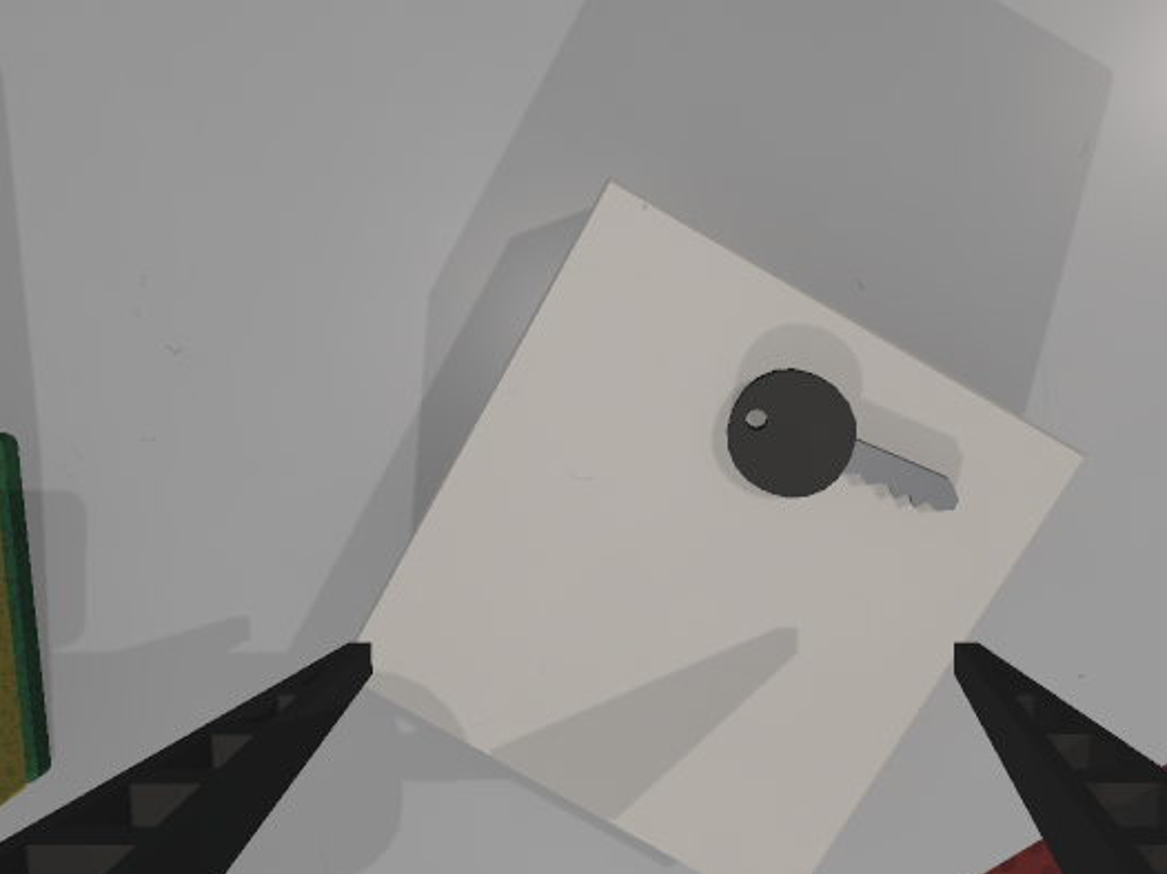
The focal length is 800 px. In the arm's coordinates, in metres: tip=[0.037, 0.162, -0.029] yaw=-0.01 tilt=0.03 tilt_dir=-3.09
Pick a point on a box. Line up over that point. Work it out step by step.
Box: at (693, 577)
Where the gripper would land: (677, 574)
Error right in the picture: about 0.004 m
Error up in the picture: about -0.001 m
Picture right, in the arm's axes = (cos(yaw), sin(yaw)) = (cos(-0.01), sin(-0.01)) = (1.000, -0.010)
Picture up, in the arm's axes = (-sin(yaw), cos(yaw)) = (0.010, 1.000)
Move = error right * picture right + error up * picture up = 0.004 * (1.000, -0.010) + (-0.001) * (0.010, 1.000) = (0.004, -0.001) m
Goal = tip + move = (0.037, 0.162) + (0.004, -0.001) = (0.041, 0.161) m
Length of the move = sqrt(0.004^2 + (-0.001)^2) = 0.004 m
Already lined up (within 0.02 m)? 0.004 < 0.02, so yes
